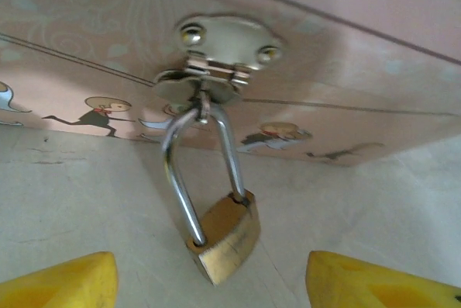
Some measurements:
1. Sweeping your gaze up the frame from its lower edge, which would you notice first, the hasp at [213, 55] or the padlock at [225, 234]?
the padlock
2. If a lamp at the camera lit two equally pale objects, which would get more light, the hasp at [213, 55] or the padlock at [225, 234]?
the hasp
